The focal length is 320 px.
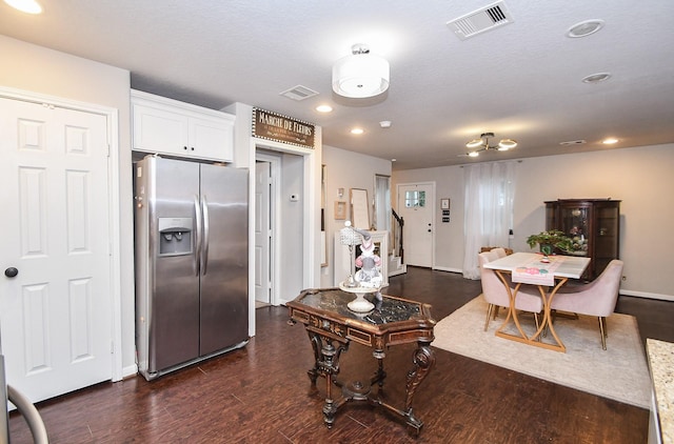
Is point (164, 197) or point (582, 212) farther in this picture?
point (582, 212)

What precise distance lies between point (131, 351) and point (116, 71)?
7.56 feet

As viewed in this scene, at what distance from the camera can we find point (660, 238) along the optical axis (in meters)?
5.16

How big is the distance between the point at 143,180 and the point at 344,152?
3.61 metres

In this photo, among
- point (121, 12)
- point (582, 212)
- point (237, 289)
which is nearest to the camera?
point (121, 12)

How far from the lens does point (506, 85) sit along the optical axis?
281 cm

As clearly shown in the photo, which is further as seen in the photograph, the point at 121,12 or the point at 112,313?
the point at 112,313

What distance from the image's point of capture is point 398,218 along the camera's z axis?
297 inches

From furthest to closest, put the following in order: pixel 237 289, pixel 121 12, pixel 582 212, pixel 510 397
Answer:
1. pixel 582 212
2. pixel 237 289
3. pixel 510 397
4. pixel 121 12

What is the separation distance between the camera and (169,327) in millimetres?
2664

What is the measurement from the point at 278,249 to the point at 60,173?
2.75 m

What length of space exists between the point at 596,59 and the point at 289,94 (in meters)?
2.47

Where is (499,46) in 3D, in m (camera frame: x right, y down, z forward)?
(1.11, -1.19, 2.17)

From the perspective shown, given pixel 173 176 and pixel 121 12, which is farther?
pixel 173 176

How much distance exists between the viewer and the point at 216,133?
10.5ft

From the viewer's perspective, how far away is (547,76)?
8.57ft

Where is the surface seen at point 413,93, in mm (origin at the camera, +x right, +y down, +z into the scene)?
(721, -1219, 3006)

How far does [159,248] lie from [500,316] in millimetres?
4190

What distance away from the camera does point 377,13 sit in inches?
71.4

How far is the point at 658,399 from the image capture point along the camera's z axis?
875mm

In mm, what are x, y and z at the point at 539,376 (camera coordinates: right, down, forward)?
(1759, 1339, 2762)

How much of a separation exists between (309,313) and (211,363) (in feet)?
4.51

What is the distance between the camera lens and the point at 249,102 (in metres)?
3.30
